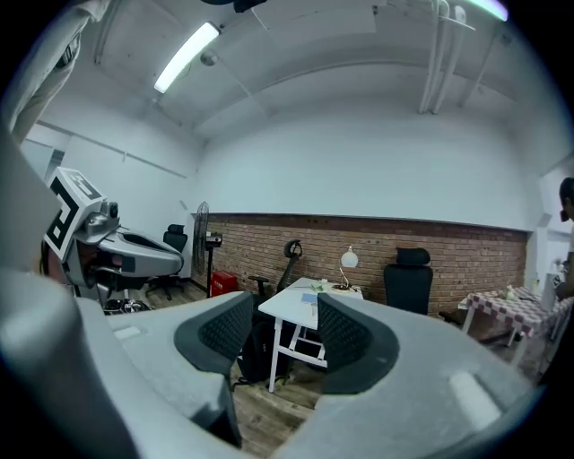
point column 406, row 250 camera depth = 91.2 centimetres
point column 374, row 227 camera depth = 118.9 centimetres
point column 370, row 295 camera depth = 111.4 centimetres
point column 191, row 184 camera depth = 237.7 centimetres
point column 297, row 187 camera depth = 144.5 centimetres
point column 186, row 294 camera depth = 186.6 centimetres
